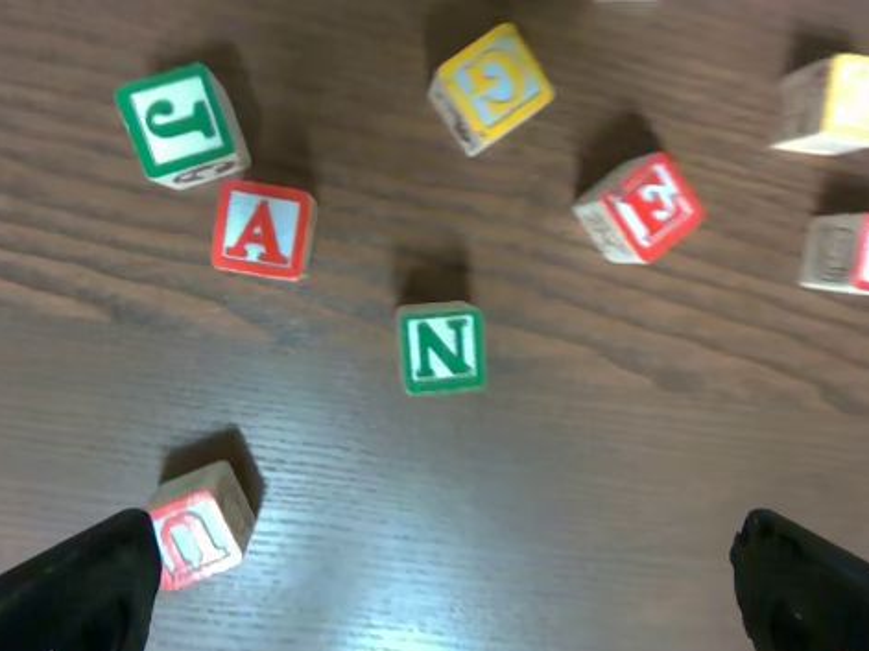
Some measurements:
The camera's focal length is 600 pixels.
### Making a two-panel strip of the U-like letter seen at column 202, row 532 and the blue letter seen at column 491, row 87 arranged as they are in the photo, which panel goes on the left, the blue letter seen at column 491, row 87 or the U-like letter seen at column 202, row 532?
The U-like letter.

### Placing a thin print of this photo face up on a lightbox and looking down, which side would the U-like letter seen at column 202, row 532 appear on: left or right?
Left.

